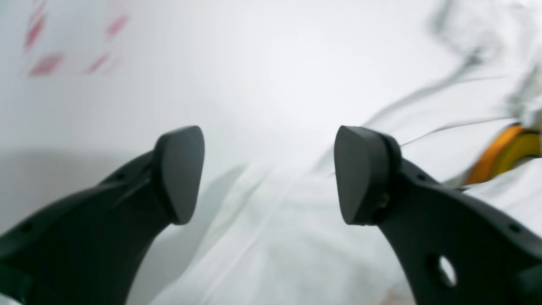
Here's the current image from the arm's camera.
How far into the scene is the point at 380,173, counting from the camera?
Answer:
7.6 cm.
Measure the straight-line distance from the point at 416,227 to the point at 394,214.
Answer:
They're about 0.9 cm apart.
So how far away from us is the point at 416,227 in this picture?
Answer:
Somewhere near 7.0 cm.
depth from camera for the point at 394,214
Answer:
I'd estimate 7.9 cm.
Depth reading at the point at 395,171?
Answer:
I'd estimate 7.6 cm.
